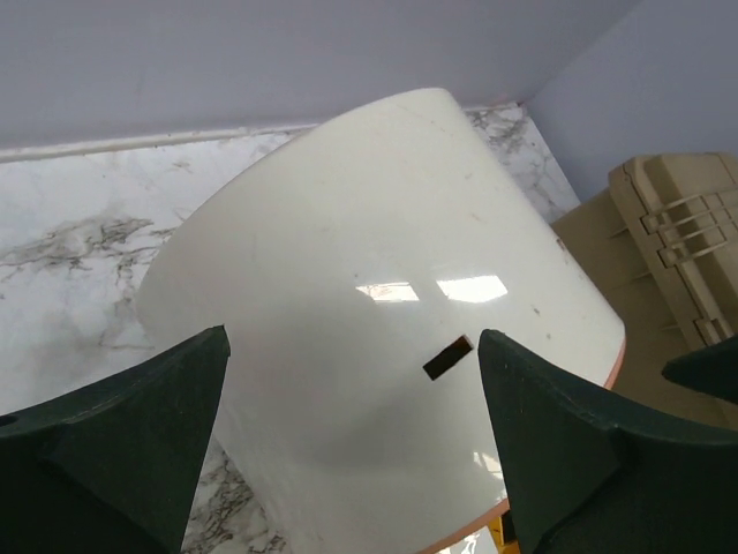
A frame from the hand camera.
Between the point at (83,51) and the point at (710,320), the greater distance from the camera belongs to the point at (710,320).
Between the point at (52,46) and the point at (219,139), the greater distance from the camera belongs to the point at (219,139).
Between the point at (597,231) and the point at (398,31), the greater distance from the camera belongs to the point at (597,231).
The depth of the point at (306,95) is nineteen inches.
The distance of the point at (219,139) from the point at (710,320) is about twenty-one inches.
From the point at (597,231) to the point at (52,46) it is twenty-one inches.
